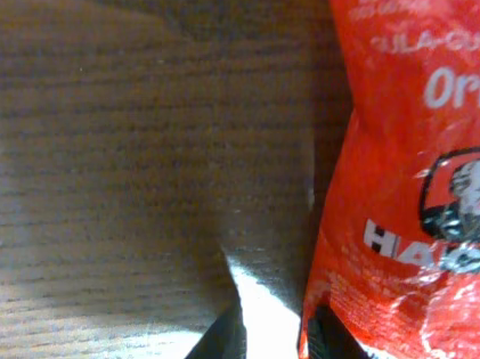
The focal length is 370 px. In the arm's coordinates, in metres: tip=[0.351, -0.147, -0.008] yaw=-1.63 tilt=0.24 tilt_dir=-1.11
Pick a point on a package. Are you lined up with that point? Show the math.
Package: at (472, 277)
Where the gripper would land: (268, 318)
Offset right in the picture ≈ 0.039 m
Offset up in the picture ≈ 0.022 m
Picture right, in the arm's axes = (cos(yaw), sin(yaw)) = (cos(-1.63), sin(-1.63)) = (-0.059, -0.998)
Picture up, in the arm's axes = (-sin(yaw), cos(yaw)) = (0.998, -0.059)
Move = offset right · picture right + offset up · picture up = 0.039 · (-0.059, -0.998) + 0.022 · (0.998, -0.059) = (0.020, -0.040) m
Target = tip + move = (0.351, -0.147) + (0.020, -0.040) = (0.371, -0.187) m
Length of the move = √(0.020² + (-0.040)²) = 0.045 m
Lined up (within 0.02 m)? 0.045 ≥ 0.02, so no
